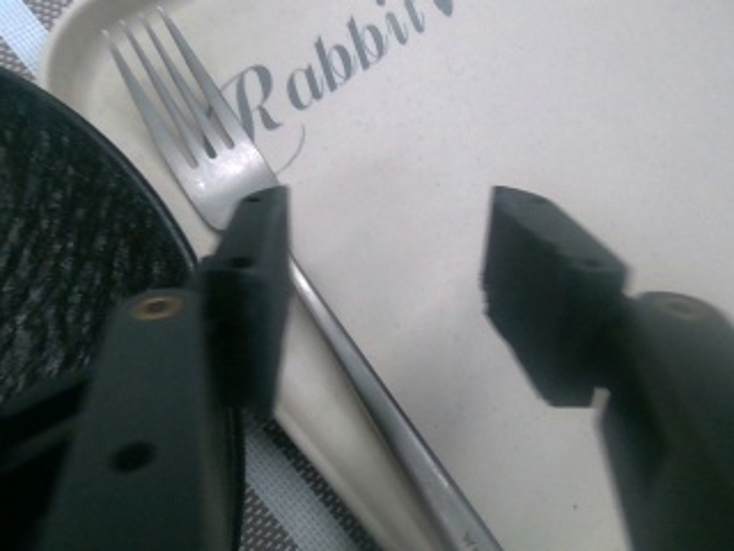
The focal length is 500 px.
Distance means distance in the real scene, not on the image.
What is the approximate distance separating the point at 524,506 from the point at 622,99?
0.427 feet

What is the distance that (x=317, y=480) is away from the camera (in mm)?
128

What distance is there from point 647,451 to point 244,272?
6.3cm

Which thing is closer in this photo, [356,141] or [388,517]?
[388,517]

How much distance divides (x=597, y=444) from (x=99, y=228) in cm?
14.2

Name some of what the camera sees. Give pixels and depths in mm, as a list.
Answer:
- metal fork (216, 173): 139 mm

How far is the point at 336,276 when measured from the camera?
139 mm

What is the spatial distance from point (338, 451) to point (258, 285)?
0.064m

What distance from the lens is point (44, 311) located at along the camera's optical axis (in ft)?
0.367

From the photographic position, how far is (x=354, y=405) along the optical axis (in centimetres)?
13.3

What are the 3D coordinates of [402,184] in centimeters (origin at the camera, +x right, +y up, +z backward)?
(1.0, 2.7, -14.8)

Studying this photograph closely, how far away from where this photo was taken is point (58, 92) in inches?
5.09

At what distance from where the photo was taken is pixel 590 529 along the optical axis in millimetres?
135

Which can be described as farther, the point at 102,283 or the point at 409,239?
the point at 409,239

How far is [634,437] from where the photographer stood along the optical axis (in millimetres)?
70

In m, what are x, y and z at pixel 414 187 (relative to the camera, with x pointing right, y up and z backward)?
(0.014, 0.026, -0.148)

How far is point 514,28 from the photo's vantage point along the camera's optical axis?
164 millimetres

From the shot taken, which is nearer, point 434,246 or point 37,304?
point 37,304
